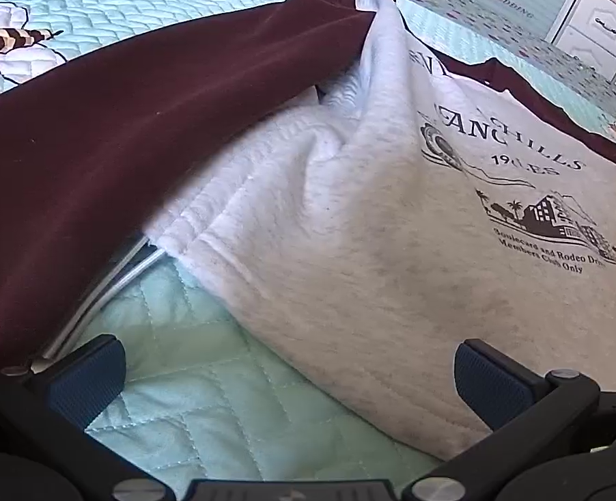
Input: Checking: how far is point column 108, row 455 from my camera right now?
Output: 2.7 inches.
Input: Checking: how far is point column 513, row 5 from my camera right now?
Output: 90.8 inches.
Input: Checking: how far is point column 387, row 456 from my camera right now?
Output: 6.5 inches.
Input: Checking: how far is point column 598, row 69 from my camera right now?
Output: 90.6 inches.
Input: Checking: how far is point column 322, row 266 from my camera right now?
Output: 8.4 inches.
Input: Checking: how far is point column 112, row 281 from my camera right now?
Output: 6.5 inches.
